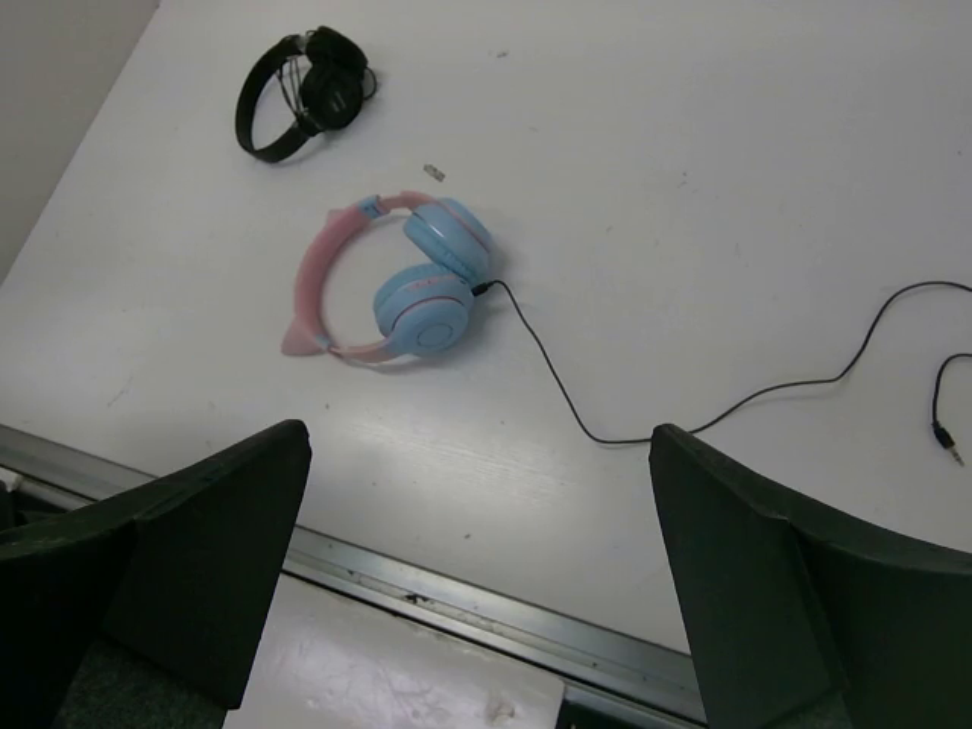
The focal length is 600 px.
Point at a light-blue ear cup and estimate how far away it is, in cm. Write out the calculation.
Location: (433, 228)
Edges: (421, 206), (487, 273)
Size in the image = sqrt((487 - 421)^2 + (273 - 206)^2) = 94 px
Real size ≈ 8.4 cm
Distance = focal length * real size / size in the image = 600 * 8.4 / 94 = 53.6 cm
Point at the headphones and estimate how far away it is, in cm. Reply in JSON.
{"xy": [422, 304], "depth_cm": 50.2}
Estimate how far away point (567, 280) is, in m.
0.559
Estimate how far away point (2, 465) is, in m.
0.657
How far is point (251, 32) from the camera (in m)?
0.800
